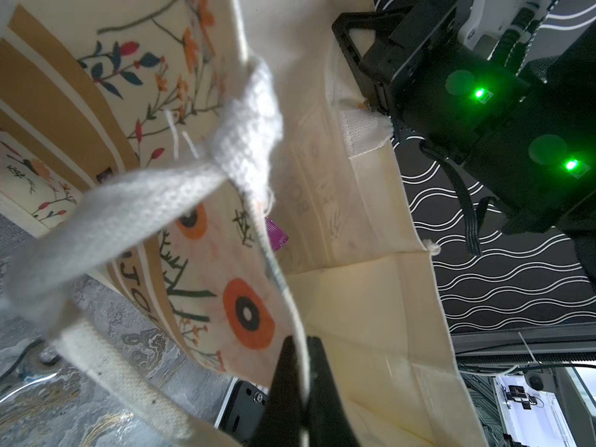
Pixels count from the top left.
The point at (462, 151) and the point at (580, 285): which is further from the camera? The point at (580, 285)
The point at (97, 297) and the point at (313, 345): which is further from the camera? The point at (97, 297)
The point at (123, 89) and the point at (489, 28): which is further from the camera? The point at (489, 28)
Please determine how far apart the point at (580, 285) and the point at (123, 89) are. 55.1cm
